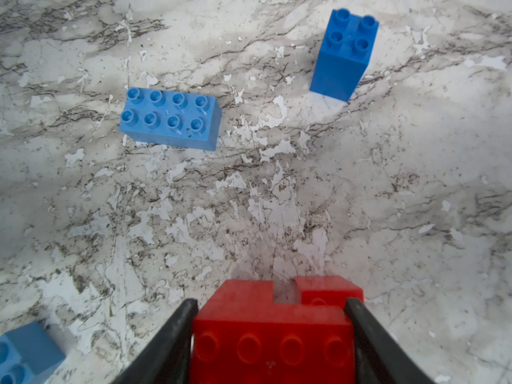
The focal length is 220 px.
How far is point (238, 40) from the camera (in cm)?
18.2
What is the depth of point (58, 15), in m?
0.191
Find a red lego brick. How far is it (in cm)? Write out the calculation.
Location: (261, 341)
Edges: (193, 332), (352, 332)
Size in pixels = 352 - 193 = 159 px
True size ~ 5.3 cm
Distance = focal length * true size / size in pixels = 220 * 5.3 / 159 = 7.3 cm
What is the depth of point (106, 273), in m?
0.149
